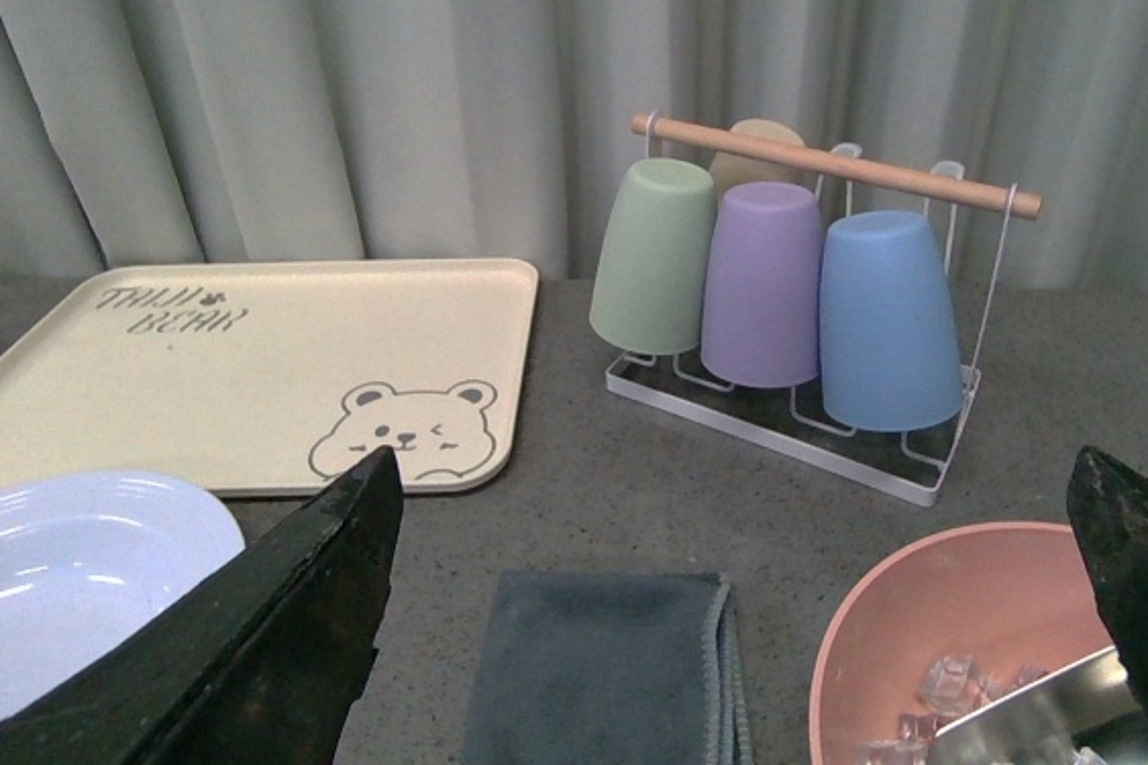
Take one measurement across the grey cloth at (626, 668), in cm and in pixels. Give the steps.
True size ≈ 12.2 cm
Edges: (480, 668), (739, 668)
Size in pixels = 739 − 480 = 259 px
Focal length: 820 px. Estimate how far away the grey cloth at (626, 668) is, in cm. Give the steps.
Depth = focal length × true size ÷ size in pixels = 820 × 12.2 ÷ 259 = 38.6 cm
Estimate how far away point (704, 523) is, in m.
0.469
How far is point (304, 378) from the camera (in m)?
0.592
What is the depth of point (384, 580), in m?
0.093
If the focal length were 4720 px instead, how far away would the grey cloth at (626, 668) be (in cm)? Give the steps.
Depth = focal length × true size ÷ size in pixels = 4720 × 12.2 ÷ 259 = 222.3 cm
